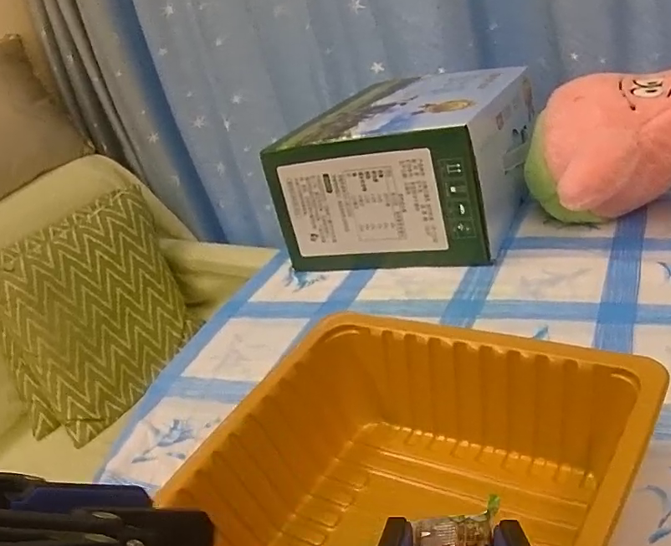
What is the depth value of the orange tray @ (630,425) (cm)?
24.8 centimeters

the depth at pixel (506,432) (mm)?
336 millimeters

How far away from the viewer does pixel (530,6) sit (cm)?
76.6 centimeters

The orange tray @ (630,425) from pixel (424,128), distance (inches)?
12.5 inches

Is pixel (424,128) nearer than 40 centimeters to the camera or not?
no

